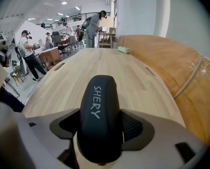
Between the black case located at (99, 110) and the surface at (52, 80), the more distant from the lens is the surface at (52, 80).
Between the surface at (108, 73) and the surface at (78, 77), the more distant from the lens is the surface at (108, 73).
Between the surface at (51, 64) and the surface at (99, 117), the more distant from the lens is the surface at (51, 64).
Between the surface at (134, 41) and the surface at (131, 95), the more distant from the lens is the surface at (134, 41).
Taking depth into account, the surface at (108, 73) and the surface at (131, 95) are 15.8 centimeters apart.
